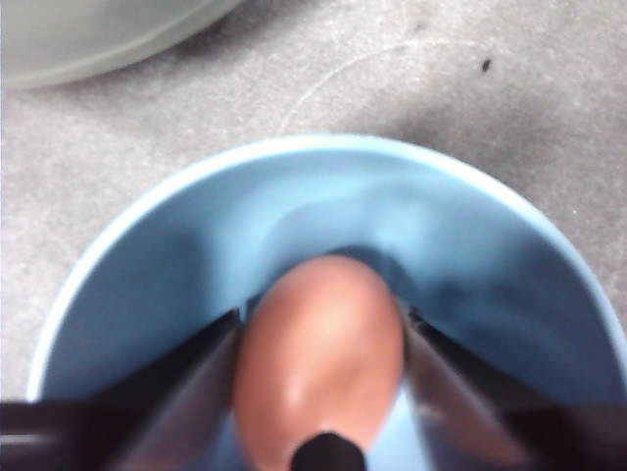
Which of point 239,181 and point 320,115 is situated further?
point 320,115

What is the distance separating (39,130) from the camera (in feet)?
0.496

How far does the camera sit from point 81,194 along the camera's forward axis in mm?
150

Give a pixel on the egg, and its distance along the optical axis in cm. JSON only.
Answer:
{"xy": [319, 357], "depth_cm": 10.1}

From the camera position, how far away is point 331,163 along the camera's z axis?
9.4 centimetres

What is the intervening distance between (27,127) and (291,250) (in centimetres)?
10.4

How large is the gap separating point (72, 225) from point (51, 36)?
0.230 feet

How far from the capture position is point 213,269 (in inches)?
4.81

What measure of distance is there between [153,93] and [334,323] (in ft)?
0.329

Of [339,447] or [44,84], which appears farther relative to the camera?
[44,84]

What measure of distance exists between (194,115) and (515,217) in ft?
0.348

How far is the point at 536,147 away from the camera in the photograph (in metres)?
0.140

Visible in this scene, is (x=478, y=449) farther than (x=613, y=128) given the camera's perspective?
No

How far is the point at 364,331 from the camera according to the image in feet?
0.349

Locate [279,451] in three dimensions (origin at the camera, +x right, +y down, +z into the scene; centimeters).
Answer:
(-0.9, 4.8, 9.8)

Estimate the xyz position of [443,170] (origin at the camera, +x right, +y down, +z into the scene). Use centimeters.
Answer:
(2.4, -1.3, 8.8)

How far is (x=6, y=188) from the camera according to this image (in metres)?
0.152

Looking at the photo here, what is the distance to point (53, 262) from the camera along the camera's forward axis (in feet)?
0.496
